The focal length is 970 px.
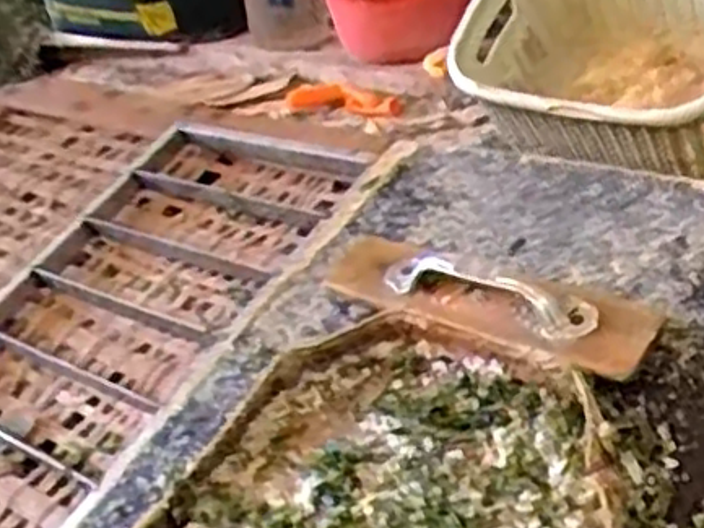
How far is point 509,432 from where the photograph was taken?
518 millimetres

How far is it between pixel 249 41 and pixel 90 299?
1.550 ft

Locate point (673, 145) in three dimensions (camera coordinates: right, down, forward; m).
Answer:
(0.240, -0.089, 0.714)

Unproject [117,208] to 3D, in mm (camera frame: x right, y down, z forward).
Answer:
(-209, -50, 885)

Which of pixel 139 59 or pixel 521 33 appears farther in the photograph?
pixel 139 59

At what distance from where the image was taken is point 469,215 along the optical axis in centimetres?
67.4

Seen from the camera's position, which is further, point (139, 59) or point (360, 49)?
point (139, 59)

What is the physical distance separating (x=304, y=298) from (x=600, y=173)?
0.219m

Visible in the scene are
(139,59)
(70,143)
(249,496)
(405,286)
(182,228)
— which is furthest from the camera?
(139,59)

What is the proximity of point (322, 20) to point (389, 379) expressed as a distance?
2.290ft

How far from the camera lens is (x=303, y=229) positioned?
2.513 ft

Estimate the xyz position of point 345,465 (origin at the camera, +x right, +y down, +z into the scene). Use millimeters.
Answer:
(-3, 110, 536)

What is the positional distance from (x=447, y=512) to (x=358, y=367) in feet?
0.427

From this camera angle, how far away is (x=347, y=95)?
3.339 ft

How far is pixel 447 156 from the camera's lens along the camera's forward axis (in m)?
0.723

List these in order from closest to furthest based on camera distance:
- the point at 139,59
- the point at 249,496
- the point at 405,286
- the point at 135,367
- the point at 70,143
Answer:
the point at 249,496, the point at 405,286, the point at 135,367, the point at 70,143, the point at 139,59

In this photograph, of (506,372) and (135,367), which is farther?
(135,367)

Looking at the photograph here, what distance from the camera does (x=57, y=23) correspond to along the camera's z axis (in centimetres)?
130.8

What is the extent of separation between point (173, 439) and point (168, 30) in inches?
26.86

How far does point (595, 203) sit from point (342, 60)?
0.505 m

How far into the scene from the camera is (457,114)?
94.8 centimetres

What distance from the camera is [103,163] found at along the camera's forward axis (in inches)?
37.96

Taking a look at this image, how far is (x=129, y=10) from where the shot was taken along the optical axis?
1.155m
